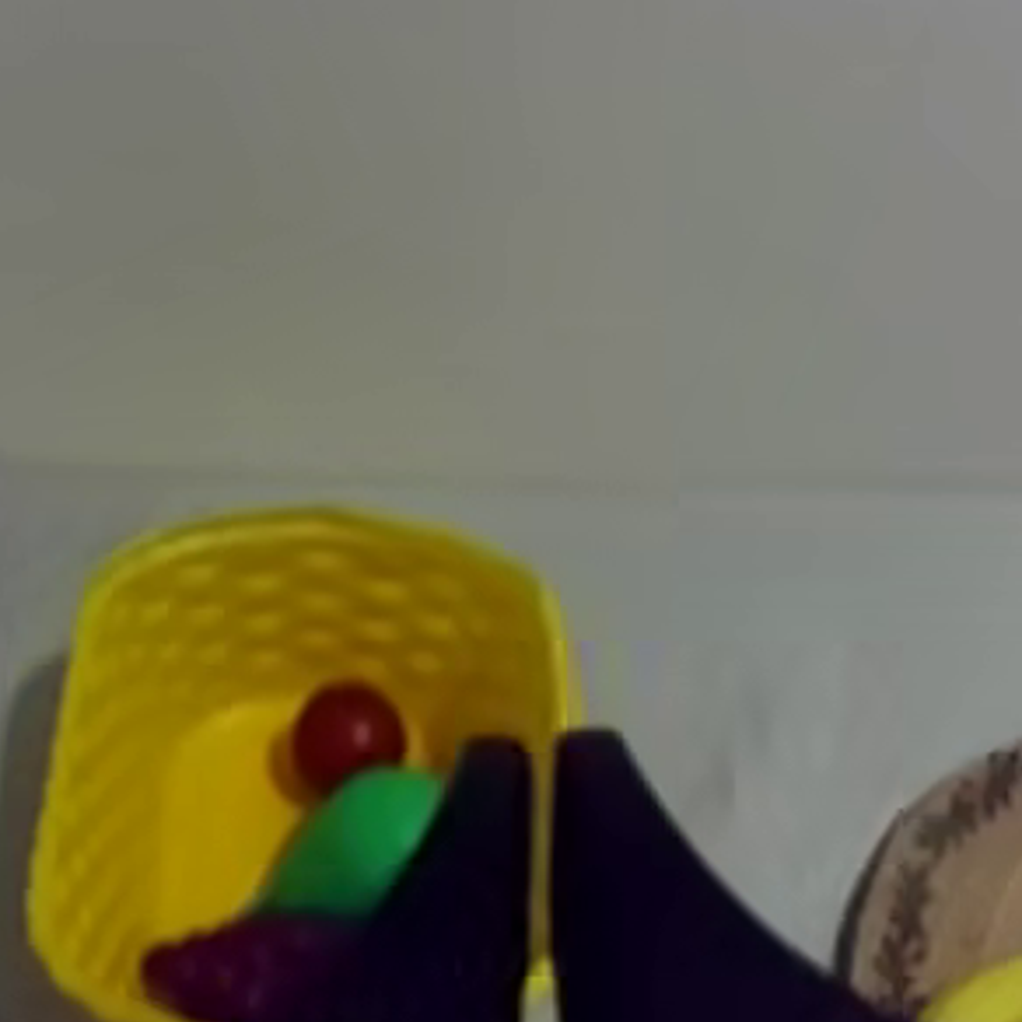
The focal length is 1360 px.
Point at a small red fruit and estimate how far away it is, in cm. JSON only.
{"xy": [351, 729], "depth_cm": 55.5}
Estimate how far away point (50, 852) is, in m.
0.434
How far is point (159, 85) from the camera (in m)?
0.587
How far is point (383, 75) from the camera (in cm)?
59.2
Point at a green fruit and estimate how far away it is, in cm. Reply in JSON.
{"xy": [351, 848], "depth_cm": 49.6}
